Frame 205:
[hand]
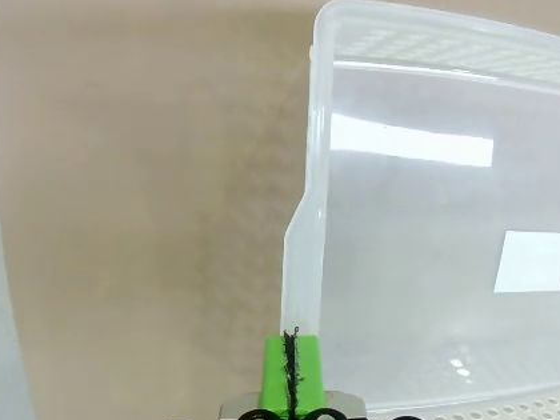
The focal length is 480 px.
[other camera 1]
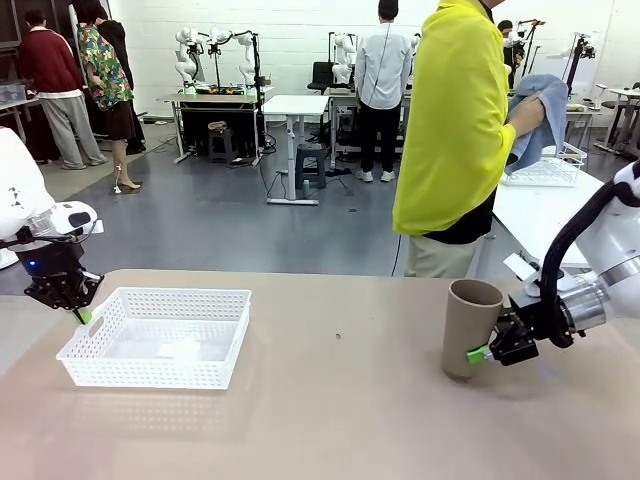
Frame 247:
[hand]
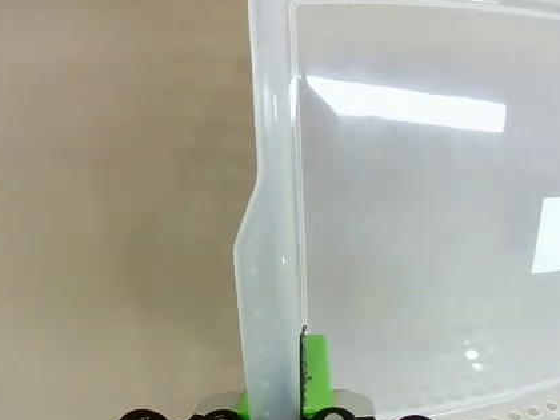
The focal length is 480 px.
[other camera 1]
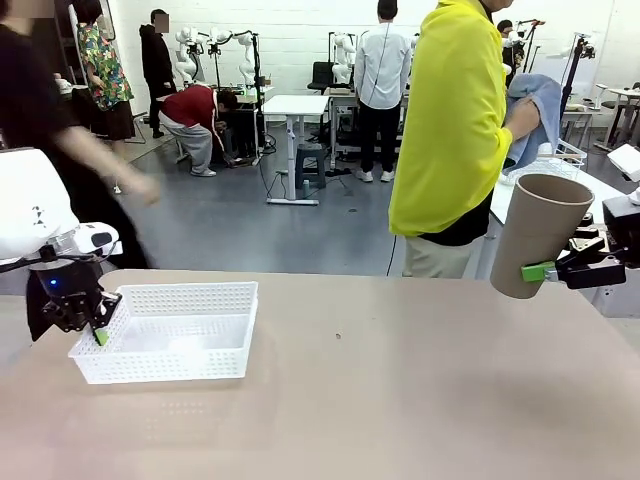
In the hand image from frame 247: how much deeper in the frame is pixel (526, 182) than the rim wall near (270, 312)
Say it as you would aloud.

Eighty-four millimetres.

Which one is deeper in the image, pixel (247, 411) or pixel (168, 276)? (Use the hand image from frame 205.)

Pixel (168, 276).

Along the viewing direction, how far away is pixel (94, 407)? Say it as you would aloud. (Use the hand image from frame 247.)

Two hundred nineteen millimetres.

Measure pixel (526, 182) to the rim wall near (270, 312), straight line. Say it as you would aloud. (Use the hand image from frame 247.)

One hundred forty-four millimetres.

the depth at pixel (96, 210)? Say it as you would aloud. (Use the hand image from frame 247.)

One hundred eighty-six millimetres.

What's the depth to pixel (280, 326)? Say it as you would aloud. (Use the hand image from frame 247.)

One hundred twelve millimetres.

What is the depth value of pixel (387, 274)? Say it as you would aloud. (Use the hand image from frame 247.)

Two hundred four millimetres.

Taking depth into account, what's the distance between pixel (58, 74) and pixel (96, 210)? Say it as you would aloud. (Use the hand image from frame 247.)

Fifty-six millimetres.

